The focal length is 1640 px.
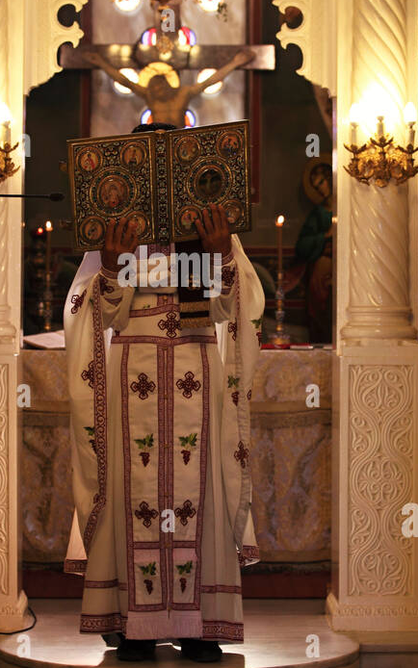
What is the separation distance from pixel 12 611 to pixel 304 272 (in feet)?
17.5

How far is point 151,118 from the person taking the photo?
1317 cm

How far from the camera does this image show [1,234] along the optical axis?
8.45 m

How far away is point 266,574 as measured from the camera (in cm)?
945

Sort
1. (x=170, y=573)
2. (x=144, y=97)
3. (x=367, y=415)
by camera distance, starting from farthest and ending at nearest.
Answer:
(x=144, y=97) > (x=367, y=415) > (x=170, y=573)

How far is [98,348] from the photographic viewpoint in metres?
7.34

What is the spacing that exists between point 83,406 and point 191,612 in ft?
3.39

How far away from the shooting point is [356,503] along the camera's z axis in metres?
8.44

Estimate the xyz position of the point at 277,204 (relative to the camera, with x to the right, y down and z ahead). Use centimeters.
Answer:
(56, -106, 1337)

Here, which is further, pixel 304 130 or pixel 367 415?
pixel 304 130

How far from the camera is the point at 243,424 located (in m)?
7.35

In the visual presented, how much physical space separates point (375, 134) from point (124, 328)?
203 cm

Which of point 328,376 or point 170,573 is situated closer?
point 170,573

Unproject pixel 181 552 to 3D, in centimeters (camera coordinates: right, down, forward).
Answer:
(-12, 96, 719)

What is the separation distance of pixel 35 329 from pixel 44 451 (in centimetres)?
320

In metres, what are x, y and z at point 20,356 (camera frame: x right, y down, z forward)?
(-0.97, 0.12, 8.46)

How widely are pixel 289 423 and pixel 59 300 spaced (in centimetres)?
410

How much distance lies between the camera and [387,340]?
847 centimetres

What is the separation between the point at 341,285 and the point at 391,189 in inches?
22.7

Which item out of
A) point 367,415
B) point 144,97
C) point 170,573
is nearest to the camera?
point 170,573

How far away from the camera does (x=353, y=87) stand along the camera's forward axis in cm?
861

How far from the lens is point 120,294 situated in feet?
23.5

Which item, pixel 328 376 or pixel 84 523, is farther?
pixel 328 376
